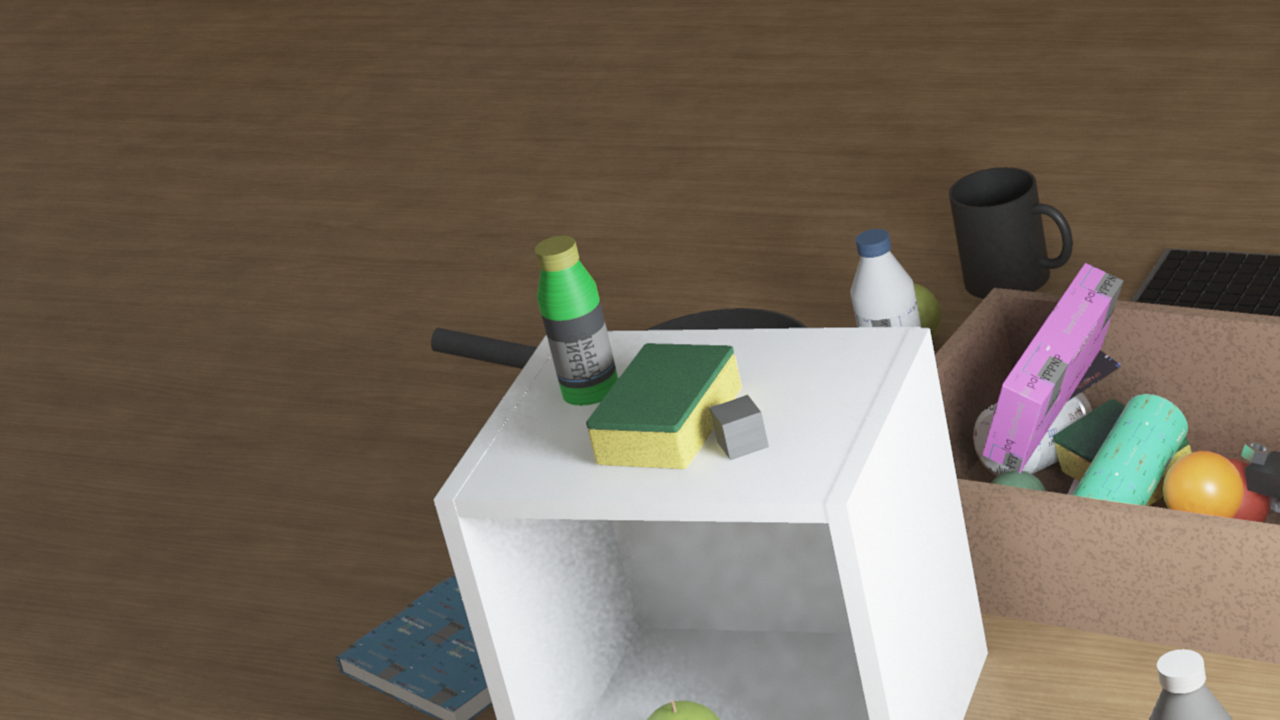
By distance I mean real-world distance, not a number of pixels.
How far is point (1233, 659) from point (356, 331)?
1.113 meters

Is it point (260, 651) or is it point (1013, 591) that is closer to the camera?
point (1013, 591)

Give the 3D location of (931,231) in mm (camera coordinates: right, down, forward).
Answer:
(296, -131, 2822)

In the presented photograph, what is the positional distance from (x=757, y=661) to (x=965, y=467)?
0.308m

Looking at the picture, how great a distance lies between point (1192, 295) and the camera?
256.7 cm

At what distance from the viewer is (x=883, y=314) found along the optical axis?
8.110ft

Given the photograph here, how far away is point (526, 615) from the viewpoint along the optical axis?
2.083 meters

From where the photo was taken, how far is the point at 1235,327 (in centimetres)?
231.2

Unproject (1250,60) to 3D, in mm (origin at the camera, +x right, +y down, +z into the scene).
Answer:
(662, -325, 3015)

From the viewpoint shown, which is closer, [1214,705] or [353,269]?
[1214,705]

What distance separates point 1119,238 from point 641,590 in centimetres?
72.7

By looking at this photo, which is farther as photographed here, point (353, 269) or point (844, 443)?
point (353, 269)

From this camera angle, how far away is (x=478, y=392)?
107.30 inches

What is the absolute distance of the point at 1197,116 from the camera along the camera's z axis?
115.11 inches

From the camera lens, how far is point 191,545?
2583 millimetres

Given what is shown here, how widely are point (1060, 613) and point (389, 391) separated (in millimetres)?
837

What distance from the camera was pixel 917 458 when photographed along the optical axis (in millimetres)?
2012

